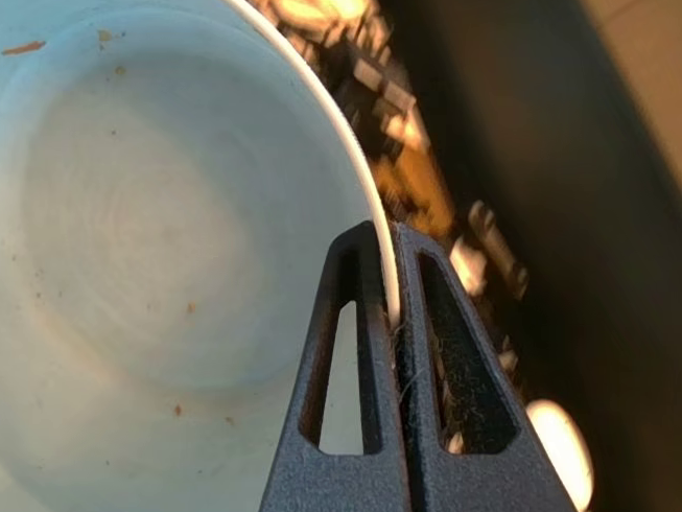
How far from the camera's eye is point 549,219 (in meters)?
0.749

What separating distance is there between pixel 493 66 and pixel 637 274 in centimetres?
30.6

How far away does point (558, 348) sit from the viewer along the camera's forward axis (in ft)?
2.380

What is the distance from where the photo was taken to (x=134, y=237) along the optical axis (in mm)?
181

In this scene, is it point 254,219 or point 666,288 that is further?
point 666,288

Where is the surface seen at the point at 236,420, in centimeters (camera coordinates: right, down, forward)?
(-2.9, 4.5, 18.2)

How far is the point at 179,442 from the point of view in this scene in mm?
181

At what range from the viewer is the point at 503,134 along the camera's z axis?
0.800 m

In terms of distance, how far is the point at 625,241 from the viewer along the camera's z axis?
69.8 centimetres

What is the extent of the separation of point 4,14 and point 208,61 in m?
0.043

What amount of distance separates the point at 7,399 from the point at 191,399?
0.156 ft

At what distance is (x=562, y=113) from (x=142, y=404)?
67.9cm

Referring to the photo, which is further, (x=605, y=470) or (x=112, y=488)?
(x=605, y=470)

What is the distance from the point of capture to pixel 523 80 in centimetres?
79.3

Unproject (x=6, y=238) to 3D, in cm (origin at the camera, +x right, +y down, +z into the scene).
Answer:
(-8.9, -0.5, 17.7)

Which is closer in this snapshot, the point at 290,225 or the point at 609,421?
the point at 290,225

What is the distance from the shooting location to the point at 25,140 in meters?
0.171
